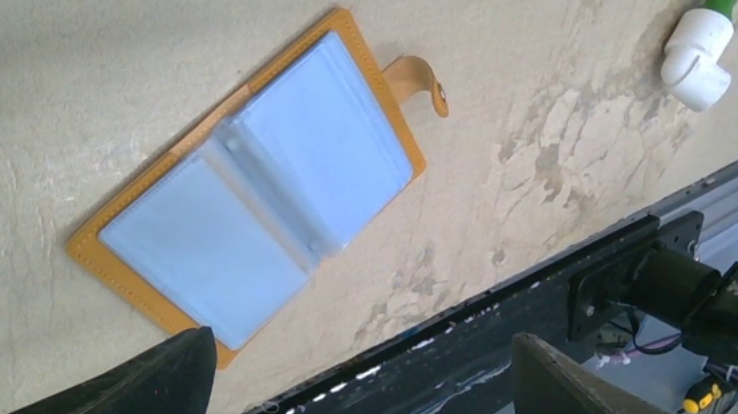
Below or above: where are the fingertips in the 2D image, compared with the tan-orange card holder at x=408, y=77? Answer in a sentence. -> The fingertips appear below the tan-orange card holder at x=408, y=77 in the 2D image.
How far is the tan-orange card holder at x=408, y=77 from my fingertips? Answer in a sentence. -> The tan-orange card holder at x=408, y=77 sits 18.6 cm from the gripper's fingertips.
